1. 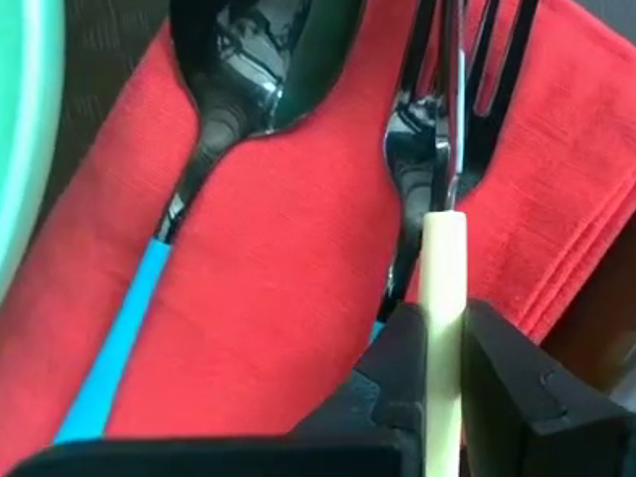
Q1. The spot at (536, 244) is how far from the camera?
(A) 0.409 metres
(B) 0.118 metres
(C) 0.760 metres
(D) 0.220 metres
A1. B

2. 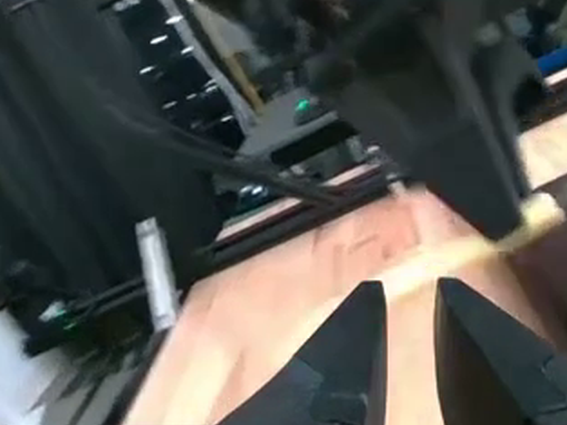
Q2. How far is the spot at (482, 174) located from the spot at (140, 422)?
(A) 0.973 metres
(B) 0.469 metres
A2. B

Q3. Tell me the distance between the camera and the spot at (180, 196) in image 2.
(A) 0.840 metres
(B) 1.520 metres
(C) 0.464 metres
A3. A

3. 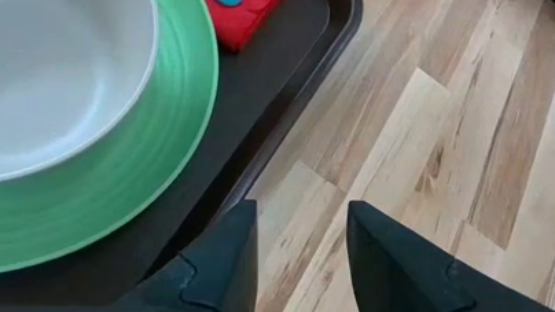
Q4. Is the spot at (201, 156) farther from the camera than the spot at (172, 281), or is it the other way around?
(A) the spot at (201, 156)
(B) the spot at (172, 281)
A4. A

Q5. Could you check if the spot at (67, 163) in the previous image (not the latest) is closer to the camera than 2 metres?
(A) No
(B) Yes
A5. A

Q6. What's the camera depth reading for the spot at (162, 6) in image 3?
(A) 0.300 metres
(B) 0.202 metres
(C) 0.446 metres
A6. A

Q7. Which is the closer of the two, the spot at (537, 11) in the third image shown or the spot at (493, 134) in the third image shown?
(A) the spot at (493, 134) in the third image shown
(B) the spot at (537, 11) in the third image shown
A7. A

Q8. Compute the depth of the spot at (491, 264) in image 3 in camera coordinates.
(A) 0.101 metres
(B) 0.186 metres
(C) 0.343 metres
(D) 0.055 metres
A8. C

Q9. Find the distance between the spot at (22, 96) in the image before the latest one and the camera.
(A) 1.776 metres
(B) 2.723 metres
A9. B

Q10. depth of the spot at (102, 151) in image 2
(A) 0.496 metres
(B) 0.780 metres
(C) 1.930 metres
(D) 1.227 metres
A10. B

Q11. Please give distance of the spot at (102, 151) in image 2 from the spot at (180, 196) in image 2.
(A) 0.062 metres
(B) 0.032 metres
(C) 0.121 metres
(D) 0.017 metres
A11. C

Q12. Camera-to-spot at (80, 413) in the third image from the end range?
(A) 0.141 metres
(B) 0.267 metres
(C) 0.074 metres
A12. A

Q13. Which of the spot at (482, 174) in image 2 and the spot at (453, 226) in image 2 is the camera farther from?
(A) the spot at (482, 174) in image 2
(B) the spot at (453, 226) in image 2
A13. B

